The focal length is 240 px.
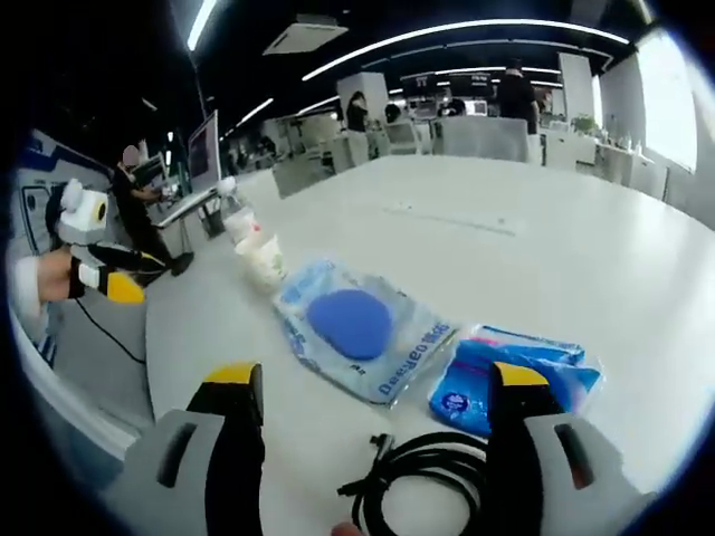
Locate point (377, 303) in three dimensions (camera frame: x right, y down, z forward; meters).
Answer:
(0.006, 0.049, 0.265)

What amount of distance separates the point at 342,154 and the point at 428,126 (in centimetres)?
166.5

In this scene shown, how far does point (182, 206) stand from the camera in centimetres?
52.6

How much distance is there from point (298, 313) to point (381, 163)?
2.913 ft

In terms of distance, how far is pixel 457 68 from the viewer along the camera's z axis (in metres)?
3.128

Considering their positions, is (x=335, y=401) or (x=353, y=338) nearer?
(x=335, y=401)

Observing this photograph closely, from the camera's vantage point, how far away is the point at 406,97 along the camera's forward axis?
3.061 metres

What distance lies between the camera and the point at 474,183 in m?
0.580

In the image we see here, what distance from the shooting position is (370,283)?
29.5cm

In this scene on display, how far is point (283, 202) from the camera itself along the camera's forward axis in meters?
0.771

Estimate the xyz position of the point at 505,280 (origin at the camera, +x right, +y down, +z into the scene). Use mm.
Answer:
(170, 26, 266)

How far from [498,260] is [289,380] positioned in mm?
304

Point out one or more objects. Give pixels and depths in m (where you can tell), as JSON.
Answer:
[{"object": "blue packet", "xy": [467, 386], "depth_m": 0.162}, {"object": "cup", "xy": [266, 262], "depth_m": 0.303}, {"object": "black cable", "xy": [429, 486]}, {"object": "pouch", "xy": [359, 335], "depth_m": 0.233}]

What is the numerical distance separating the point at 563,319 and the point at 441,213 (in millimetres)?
317

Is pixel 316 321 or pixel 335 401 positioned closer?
pixel 335 401

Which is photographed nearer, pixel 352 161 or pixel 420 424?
pixel 420 424

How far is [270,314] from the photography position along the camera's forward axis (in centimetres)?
29.8

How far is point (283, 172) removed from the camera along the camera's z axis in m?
4.319
